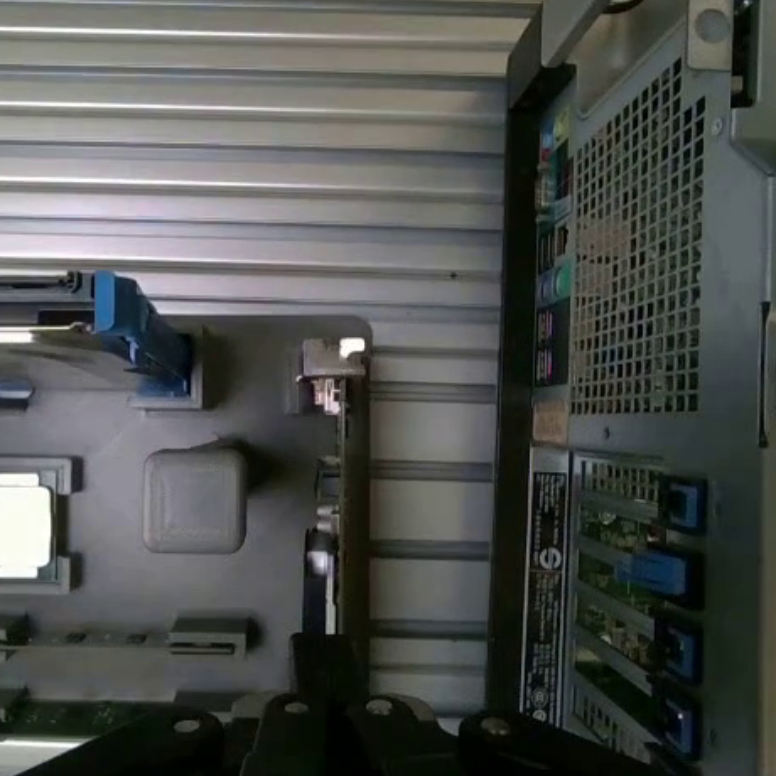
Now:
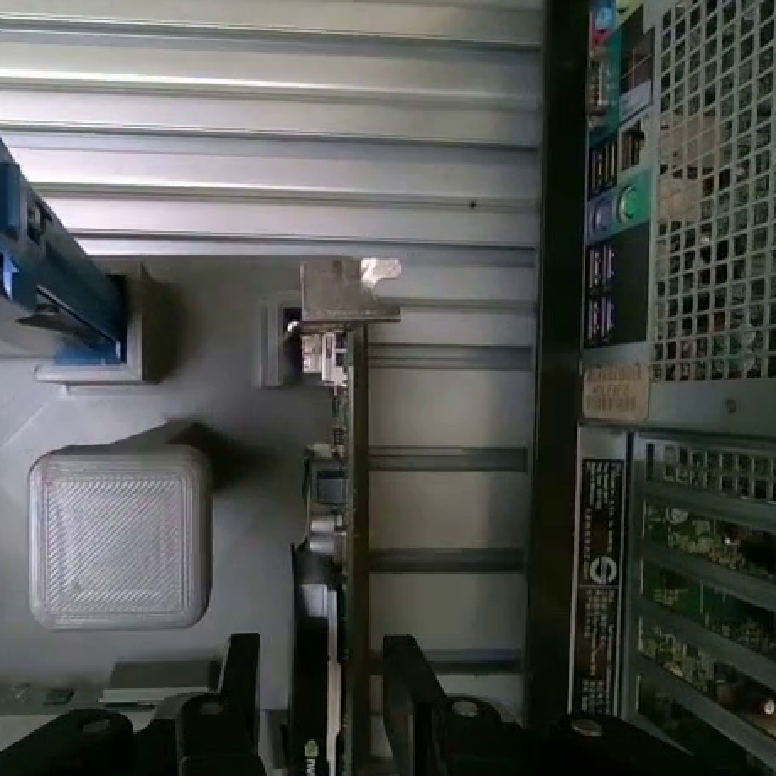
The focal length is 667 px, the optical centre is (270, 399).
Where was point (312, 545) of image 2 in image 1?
[318, 526]
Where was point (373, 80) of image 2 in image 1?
[377, 182]
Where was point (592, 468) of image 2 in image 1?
[541, 479]
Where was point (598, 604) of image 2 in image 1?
[545, 585]
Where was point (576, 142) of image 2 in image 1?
[529, 231]
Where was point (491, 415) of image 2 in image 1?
[468, 437]
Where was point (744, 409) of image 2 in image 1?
[618, 435]
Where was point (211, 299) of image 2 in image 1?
[252, 347]
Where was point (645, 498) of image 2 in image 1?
[581, 503]
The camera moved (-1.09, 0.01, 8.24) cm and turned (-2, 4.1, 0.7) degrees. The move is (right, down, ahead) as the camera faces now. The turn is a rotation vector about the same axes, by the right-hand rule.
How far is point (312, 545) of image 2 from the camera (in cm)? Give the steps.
In image 1: (318, 526)
Lens distortion: small
Without the rotation = (318, 526) rotated by (2, -4.1, -0.7) degrees = (271, 501)
Parallax in y = 501 - 545 = -44 px
Pixels from centre = 501 - 399 = 102 px
Depth = (focal length * move down - pixels from centre * move ahead) / parallax = (667 * 0.01 - 102 * 8.24) / (-44) = (6.67 - 840.48) / (-44) = -833.81 / (-44) = 19.0 cm
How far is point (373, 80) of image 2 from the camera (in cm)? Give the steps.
In image 1: (377, 182)
Lens distortion: small
Without the rotation = (377, 182) rotated by (2, -4.1, -0.7) degrees = (327, 157)
Parallax in y = 157 - 80 = 77 px
Pixels from centre = 157 - 399 = -242 px
Depth = (focal length * move down - pixels from centre * move ahead) / parallax = (667 * 0.01 - (-242) * 8.24) / 77 = (6.67 - (-1994.08)) / 77 = 2000.75 / 77 = 26.0 cm
